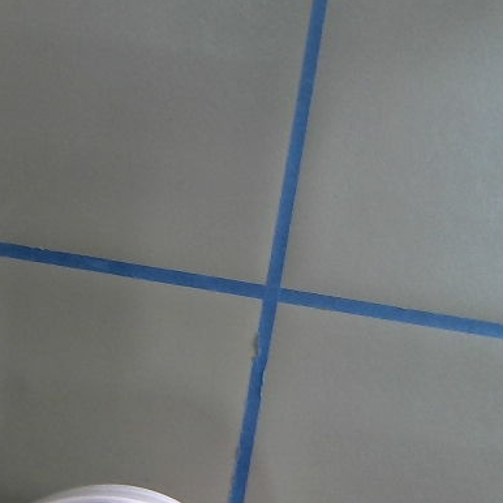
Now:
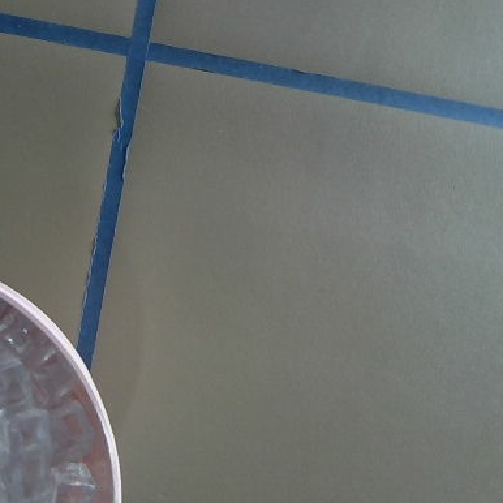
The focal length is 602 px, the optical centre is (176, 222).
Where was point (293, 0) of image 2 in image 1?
[394, 252]
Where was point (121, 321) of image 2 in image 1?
out of view
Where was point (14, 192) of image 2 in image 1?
[175, 408]
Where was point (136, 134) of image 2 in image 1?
[271, 361]
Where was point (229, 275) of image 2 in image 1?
[350, 476]
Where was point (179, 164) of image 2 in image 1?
[306, 385]
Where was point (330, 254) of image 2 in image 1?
[434, 458]
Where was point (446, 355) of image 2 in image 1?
out of view
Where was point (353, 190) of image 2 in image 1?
[451, 404]
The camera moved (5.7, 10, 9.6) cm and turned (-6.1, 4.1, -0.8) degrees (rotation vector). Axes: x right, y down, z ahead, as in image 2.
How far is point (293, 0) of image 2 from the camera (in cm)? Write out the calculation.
Same point in image 1: (394, 252)
Lens distortion: small
Without the rotation = (394, 252) rotated by (6.1, -4.1, 0.8) degrees = (346, 191)
Disparity in y = 191 - 0 = 191 px
Pixels from centre = 191 - 222 = -31 px
Depth = (focal length × move down - pixels from centre × move ahead) / disparity = (602 × 10 - (-31) × 9.6) / 191 = (6020 - (-297.6)) / 191 = 6317.6 / 191 = 33.1 cm
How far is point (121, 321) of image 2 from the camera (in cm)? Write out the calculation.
Same point in image 1: out of view, so can't triangulate
Estimated depth ≈ 33.9 cm
